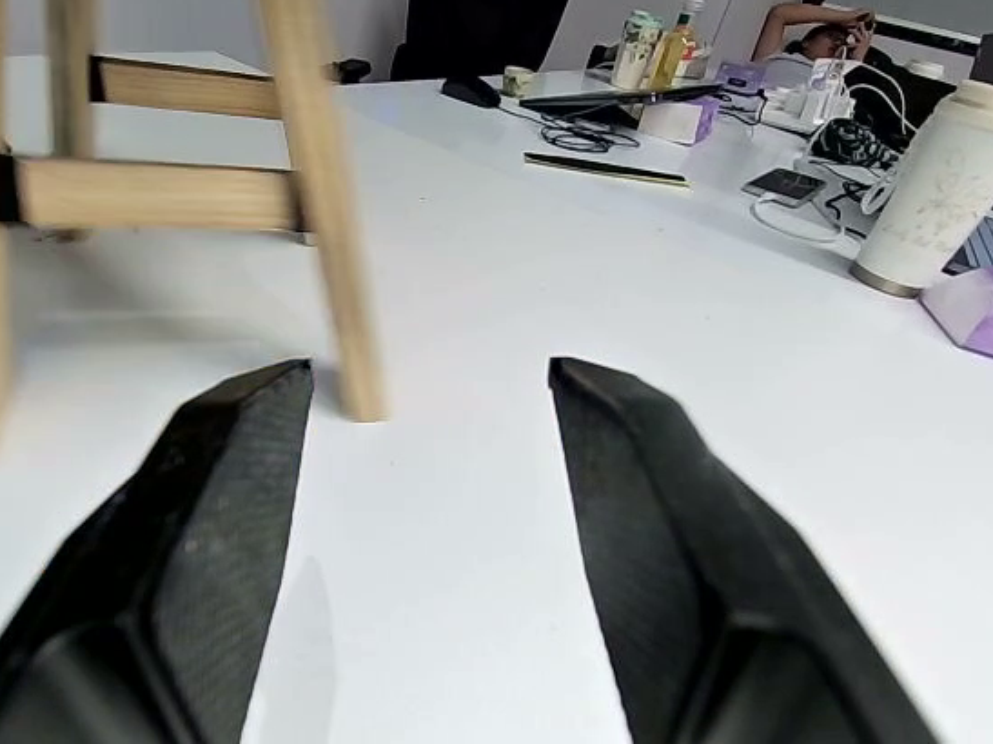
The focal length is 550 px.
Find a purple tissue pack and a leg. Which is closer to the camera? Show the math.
Purple tissue pack: at (990, 309), depth ≈ 43.9 cm
Leg: at (291, 9), depth ≈ 19.7 cm
Compare the depths: 19.7 < 43.9
Closer to the camera: leg
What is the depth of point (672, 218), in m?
0.586
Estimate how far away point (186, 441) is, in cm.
6.8
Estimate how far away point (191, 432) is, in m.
0.069
